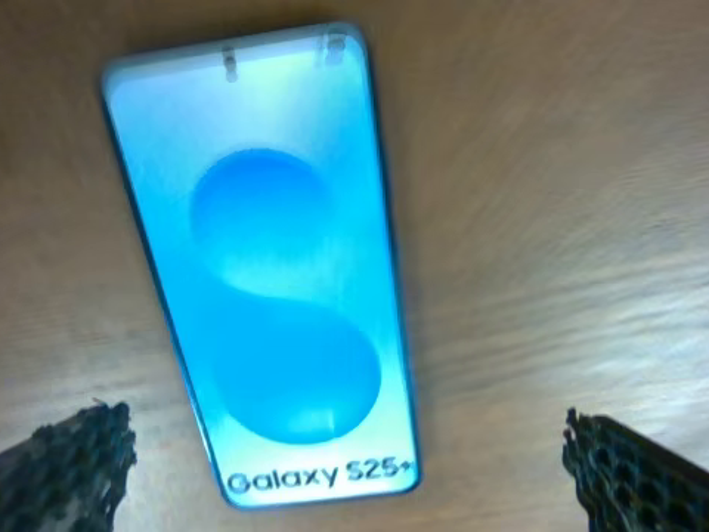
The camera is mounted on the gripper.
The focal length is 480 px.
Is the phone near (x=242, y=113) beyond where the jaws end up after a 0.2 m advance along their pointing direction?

no

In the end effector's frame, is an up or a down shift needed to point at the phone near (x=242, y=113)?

Go up.

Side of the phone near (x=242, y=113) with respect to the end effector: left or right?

Left, I think.

